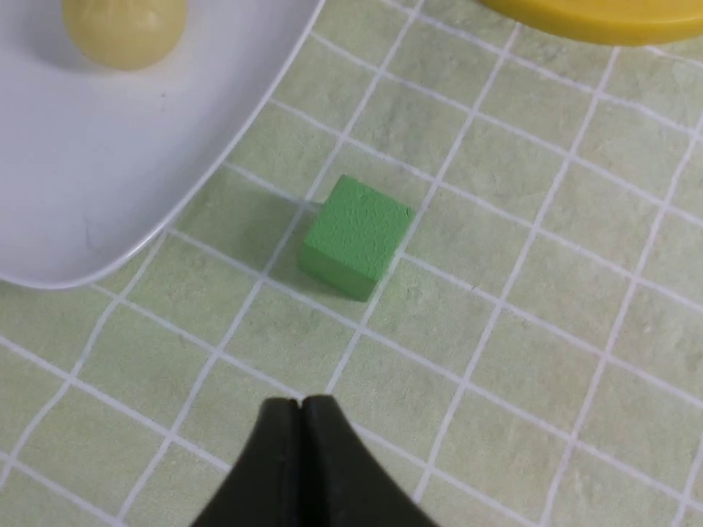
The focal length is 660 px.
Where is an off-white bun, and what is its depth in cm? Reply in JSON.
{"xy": [124, 31], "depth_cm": 28.8}
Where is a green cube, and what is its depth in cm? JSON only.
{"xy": [362, 222], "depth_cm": 26.5}
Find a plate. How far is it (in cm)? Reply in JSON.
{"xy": [26, 154], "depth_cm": 30.5}
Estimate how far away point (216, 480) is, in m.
0.27
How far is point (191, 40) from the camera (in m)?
0.33
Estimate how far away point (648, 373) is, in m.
0.28
